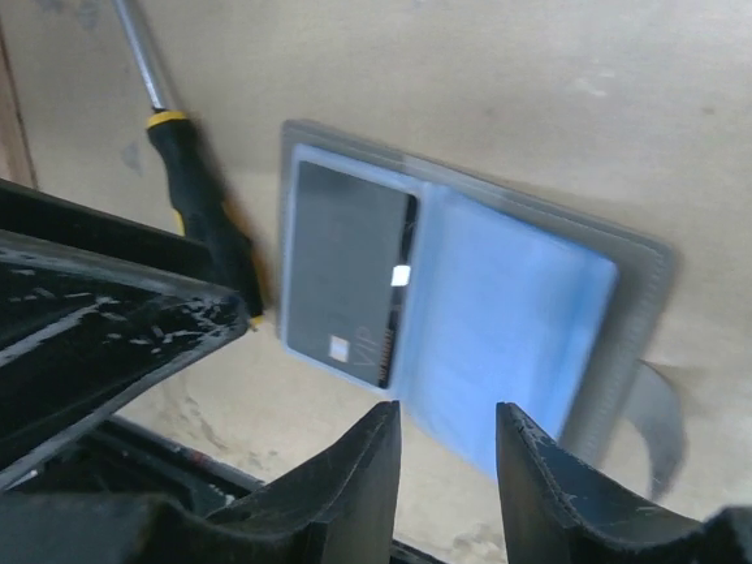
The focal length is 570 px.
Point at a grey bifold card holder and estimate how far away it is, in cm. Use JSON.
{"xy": [475, 298], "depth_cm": 20.4}
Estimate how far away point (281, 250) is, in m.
0.26
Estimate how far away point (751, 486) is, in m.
0.18
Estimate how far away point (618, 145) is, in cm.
17.1
